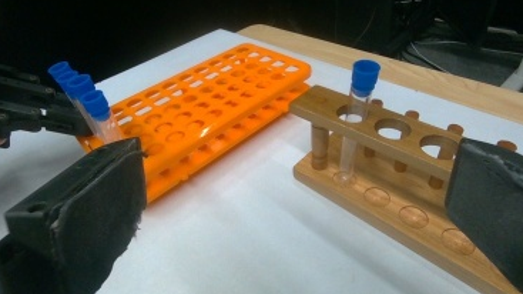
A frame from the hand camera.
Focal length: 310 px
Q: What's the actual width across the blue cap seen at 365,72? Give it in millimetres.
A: Probably around 14 mm.
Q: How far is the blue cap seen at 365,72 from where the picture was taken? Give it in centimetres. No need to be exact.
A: 19 cm, roughly.
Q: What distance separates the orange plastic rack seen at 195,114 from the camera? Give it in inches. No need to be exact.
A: I'd estimate 12 in.
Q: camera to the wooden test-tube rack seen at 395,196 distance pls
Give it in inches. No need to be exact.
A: Around 10 in.
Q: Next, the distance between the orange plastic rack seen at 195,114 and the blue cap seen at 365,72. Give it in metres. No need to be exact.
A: Straight line: 0.18 m.
